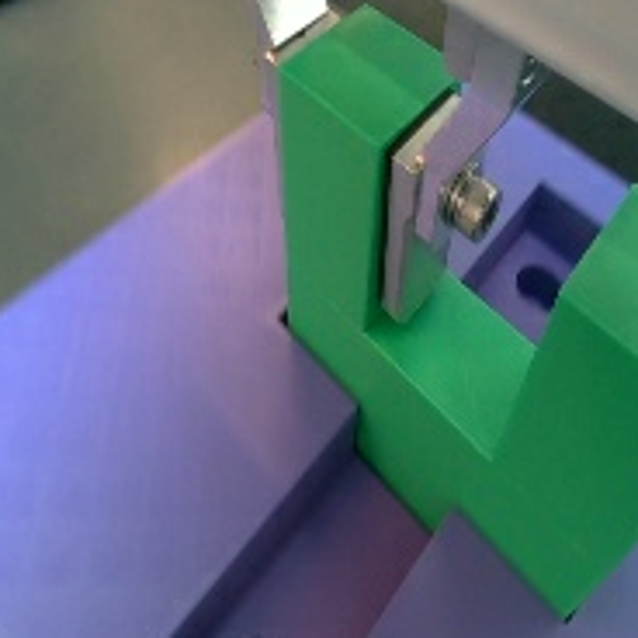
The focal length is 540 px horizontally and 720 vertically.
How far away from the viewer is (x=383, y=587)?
15.3 cm

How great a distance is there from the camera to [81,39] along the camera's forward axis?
0.338m

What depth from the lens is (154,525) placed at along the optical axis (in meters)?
0.139

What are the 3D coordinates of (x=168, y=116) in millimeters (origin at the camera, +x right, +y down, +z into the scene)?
(-84, -85, 306)

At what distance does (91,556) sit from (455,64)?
120mm

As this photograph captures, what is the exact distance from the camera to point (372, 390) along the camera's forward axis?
150mm

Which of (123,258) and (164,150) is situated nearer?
(123,258)

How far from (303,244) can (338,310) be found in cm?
1.6

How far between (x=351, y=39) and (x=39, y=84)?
25.8 cm

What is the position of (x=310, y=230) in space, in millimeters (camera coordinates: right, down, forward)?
(-2, -17, 138)

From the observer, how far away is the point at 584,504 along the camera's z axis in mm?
107

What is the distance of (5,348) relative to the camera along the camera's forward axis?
163mm

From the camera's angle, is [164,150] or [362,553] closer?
[362,553]

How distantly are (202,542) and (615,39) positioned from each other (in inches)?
4.69

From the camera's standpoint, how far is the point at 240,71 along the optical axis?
0.328m

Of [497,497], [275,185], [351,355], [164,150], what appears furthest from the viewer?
[164,150]

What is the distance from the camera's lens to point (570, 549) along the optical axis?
0.116m

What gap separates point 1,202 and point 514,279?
0.795 feet

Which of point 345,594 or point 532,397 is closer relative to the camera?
point 532,397

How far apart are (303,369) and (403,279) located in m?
0.048

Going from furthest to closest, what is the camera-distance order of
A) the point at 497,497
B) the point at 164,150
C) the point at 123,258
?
the point at 164,150 > the point at 123,258 > the point at 497,497

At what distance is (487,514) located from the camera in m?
0.134

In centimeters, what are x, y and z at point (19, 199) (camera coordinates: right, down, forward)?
(-14.8, -4.4, 27.1)
